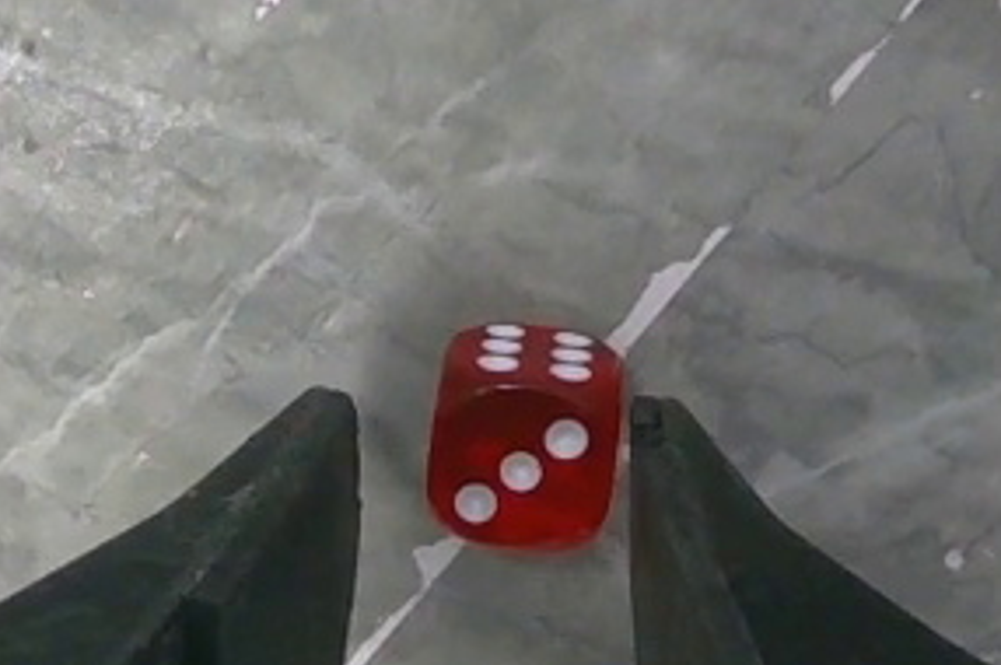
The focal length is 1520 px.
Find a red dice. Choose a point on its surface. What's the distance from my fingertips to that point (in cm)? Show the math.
Where the fingertips would meet: pixel (487, 425), depth ≈ 14.9 cm
Red dice: pixel (533, 390), depth ≈ 14.1 cm
Forward = object depth - fingertip depth = 14.1 - 14.9 = -0.8 cm
Right of the fingertips ≈ 0.5 cm
Down from the fingertips ≈ -0.4 cm
Distance = √(forward² + right² + down²) = √((-0.8)² + 0.5² + (-0.4)²) = 1.0 cm
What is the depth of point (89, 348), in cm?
15.8
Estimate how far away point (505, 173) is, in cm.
15.2
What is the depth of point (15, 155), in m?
0.153
